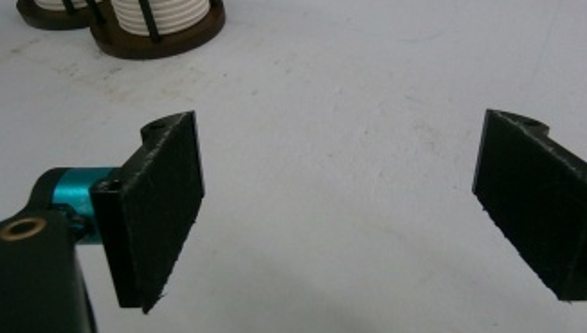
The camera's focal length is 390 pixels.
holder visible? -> yes
